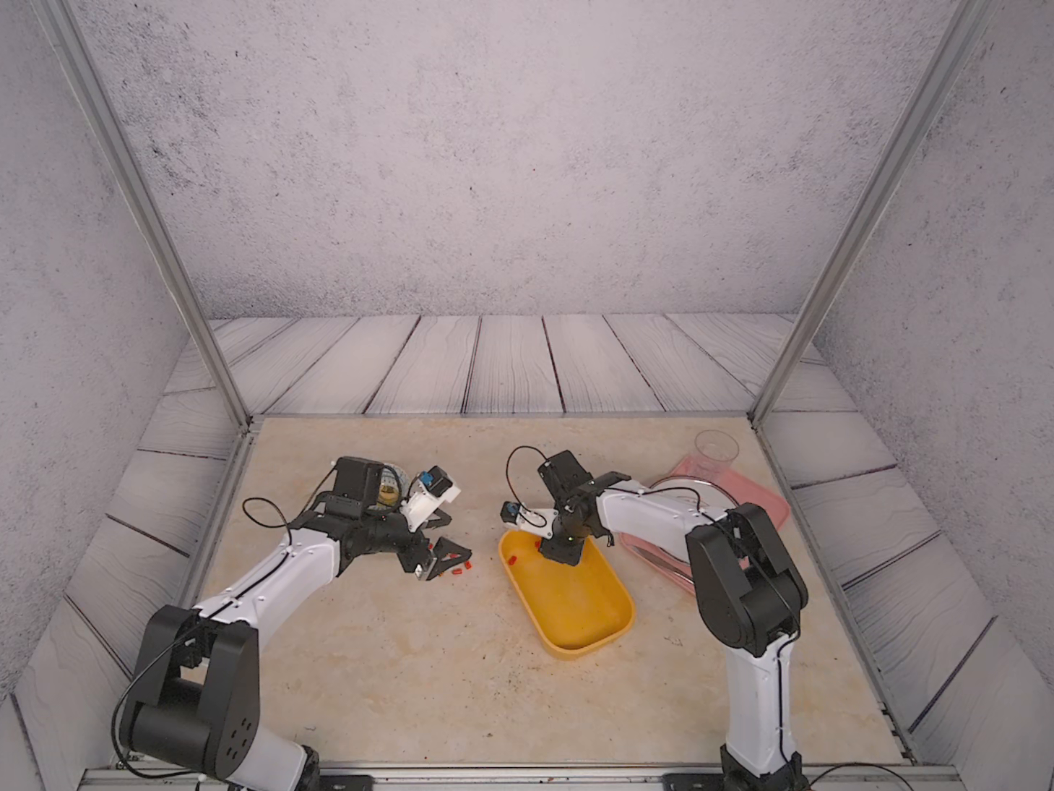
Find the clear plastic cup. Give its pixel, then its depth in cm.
(716, 454), 110.4 cm
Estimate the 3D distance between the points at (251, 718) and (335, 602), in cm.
48.0
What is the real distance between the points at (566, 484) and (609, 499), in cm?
11.0
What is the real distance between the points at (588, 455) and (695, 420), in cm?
27.8
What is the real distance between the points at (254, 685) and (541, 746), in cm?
49.7
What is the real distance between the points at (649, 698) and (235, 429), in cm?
102.2
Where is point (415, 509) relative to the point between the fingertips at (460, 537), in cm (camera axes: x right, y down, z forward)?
-6.2, -5.1, -7.7
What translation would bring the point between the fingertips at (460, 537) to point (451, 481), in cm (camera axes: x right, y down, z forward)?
-1.2, -9.1, -7.9
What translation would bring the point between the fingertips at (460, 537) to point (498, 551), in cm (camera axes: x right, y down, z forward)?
6.4, 3.9, 9.9
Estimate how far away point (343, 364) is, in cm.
116.5
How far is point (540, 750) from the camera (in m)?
0.798
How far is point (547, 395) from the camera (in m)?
1.233
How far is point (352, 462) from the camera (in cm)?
71.0
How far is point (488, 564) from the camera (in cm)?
99.4
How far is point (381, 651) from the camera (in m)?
0.895
